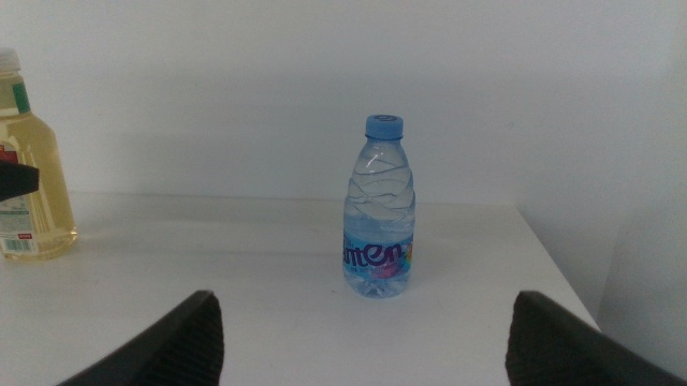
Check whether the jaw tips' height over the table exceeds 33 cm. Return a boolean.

False.

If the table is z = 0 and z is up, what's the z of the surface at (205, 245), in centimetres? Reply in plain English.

Measured up from the table, the surface at (205, 245) is at 0.0 cm.

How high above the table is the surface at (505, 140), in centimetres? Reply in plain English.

The surface at (505, 140) is 9.5 cm above the table.

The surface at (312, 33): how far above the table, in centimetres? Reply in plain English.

Measured up from the table, the surface at (312, 33) is at 22.2 cm.

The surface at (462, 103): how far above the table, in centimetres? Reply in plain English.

Relative to the table, the height of the surface at (462, 103) is 14.3 cm.

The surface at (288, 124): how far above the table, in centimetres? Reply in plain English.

Relative to the table, the height of the surface at (288, 124) is 10.6 cm.

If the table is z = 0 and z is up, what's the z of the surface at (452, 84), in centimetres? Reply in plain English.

Relative to the table, the height of the surface at (452, 84) is 16.6 cm.

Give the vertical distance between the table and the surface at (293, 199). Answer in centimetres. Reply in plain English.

Relative to the table, the height of the surface at (293, 199) is 0.0 cm.

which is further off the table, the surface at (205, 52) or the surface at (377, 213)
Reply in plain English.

The one that's higher is the surface at (205, 52).

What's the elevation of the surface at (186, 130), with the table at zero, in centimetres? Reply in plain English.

Relative to the table, the height of the surface at (186, 130) is 9.3 cm.

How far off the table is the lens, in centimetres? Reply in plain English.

The camera is 26.5 cm above the table.

